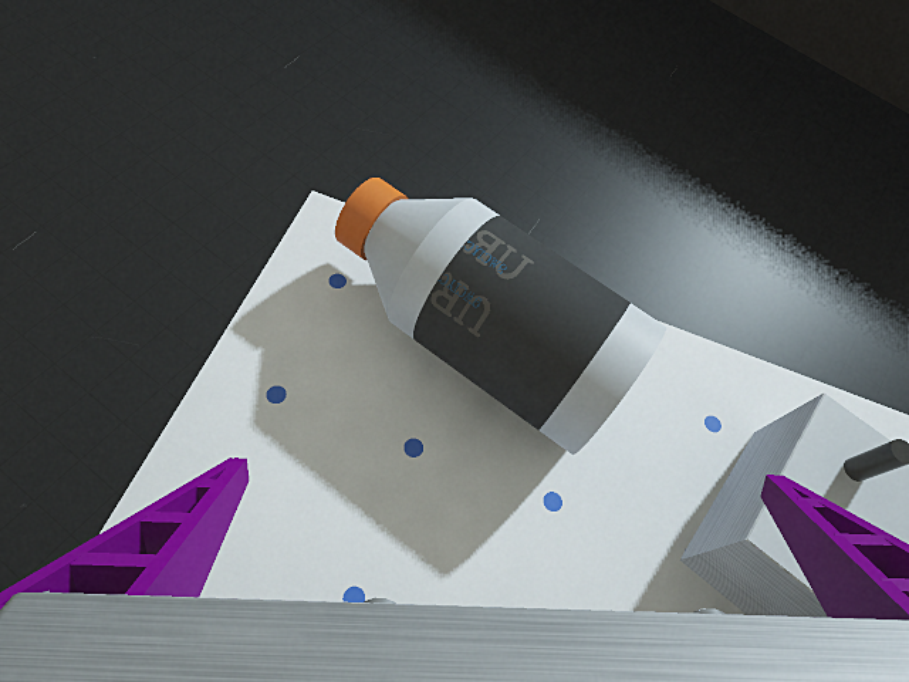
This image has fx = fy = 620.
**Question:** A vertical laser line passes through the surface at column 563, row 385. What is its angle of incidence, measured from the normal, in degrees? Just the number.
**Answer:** 50

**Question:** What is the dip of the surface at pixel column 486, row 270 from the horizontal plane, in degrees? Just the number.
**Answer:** 16

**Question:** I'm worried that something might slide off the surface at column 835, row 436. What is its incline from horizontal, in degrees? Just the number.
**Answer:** 0

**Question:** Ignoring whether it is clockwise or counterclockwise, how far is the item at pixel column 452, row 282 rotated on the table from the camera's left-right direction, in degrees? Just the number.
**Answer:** 36

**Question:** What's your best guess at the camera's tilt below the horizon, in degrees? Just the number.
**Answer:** 61

